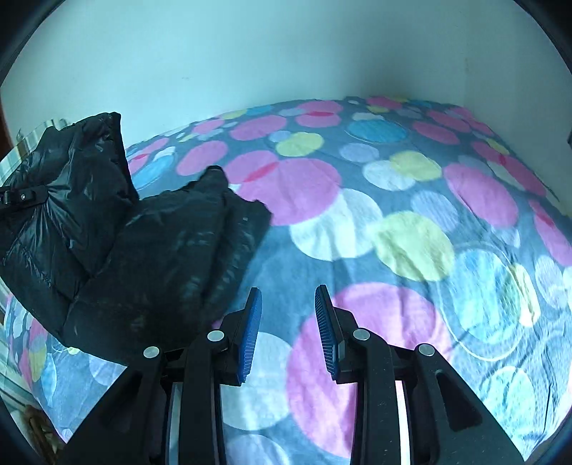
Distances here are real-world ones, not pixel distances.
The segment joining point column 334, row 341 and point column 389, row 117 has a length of 61.3 centimetres.
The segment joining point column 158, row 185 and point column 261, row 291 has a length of 39.6 centimetres.
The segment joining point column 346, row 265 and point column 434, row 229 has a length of 13.0 centimetres.
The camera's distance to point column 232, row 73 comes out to 59.6 centimetres.
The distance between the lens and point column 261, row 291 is 21.7 centimetres.
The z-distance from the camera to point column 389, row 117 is 48.9 centimetres.
